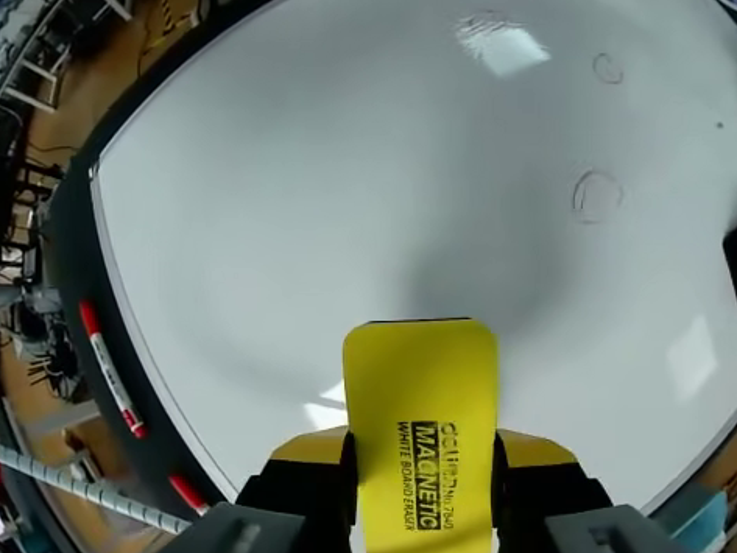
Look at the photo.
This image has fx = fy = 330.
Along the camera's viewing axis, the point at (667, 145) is 16.2 cm out.
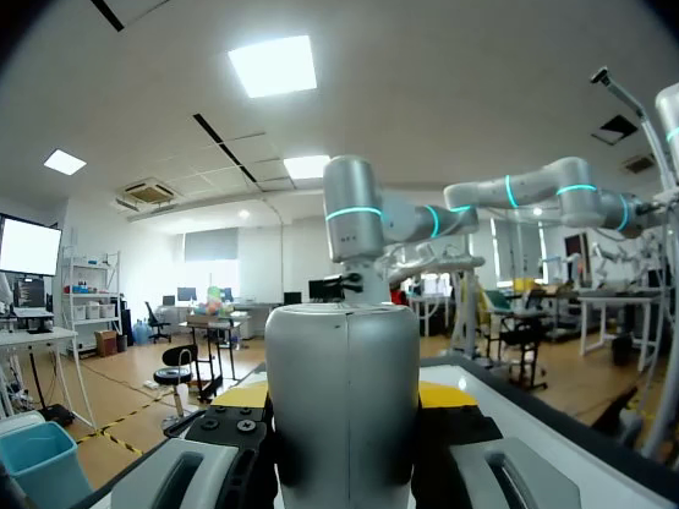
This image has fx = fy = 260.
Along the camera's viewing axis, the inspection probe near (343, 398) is 6.5 cm out.
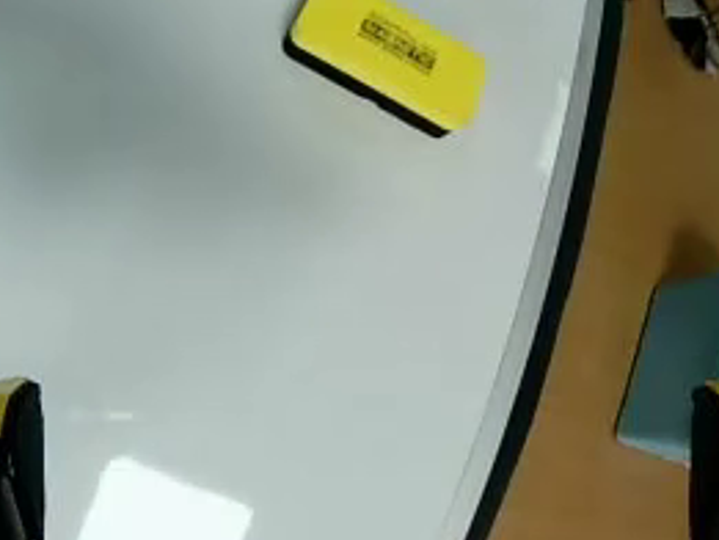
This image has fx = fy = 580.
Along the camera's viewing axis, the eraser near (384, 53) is 28.9 cm out.
